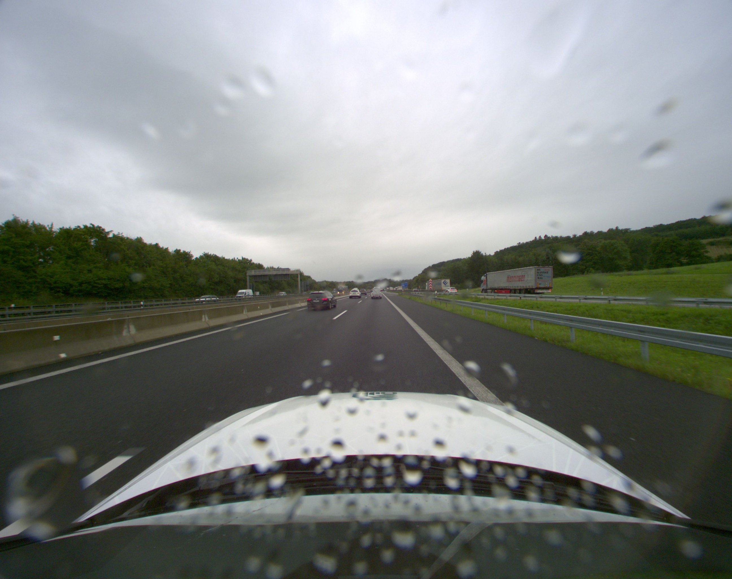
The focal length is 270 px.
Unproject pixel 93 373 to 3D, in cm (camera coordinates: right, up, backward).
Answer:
(-542, -164, -536)

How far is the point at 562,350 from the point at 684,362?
1.92 metres

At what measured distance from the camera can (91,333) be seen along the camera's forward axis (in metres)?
7.05

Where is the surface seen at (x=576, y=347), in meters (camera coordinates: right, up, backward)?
(5.09, -1.45, -6.79)

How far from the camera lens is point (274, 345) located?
25.2 feet

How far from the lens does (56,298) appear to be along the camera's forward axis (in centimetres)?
3804

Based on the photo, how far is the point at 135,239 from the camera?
56.4 m

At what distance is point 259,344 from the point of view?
7.85 m

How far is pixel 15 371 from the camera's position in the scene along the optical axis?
5.38 meters

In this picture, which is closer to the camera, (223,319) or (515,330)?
(515,330)

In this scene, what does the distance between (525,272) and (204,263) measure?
238 ft

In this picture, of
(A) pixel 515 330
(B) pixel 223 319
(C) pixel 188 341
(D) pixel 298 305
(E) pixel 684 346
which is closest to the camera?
(E) pixel 684 346

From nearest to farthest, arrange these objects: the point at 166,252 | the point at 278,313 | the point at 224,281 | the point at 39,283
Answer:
the point at 278,313
the point at 39,283
the point at 166,252
the point at 224,281

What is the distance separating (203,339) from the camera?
890 centimetres

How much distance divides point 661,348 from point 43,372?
13.5m

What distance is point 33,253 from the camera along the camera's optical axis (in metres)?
38.0

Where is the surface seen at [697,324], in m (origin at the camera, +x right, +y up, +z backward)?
(8.63, -0.95, -7.23)

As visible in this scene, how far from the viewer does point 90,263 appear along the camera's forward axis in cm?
4286

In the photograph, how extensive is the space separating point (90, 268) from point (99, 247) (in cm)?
831

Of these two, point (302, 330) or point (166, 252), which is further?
point (166, 252)

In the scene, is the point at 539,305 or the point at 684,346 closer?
the point at 684,346

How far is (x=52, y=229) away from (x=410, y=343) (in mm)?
64721

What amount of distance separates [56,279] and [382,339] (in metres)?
51.8
